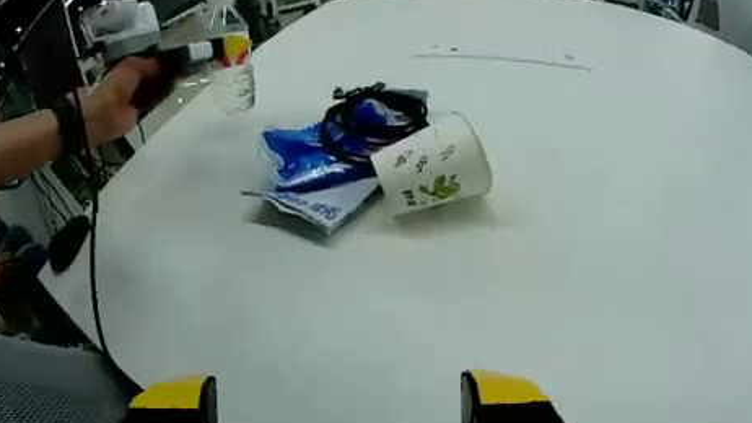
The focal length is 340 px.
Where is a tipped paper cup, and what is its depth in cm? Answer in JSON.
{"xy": [430, 163], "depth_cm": 23.5}
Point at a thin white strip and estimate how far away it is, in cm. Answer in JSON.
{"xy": [502, 57], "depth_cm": 43.1}
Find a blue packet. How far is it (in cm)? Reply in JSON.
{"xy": [308, 173], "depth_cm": 31.4}
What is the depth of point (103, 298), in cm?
31.4
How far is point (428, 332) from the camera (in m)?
0.207
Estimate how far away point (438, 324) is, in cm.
20.9
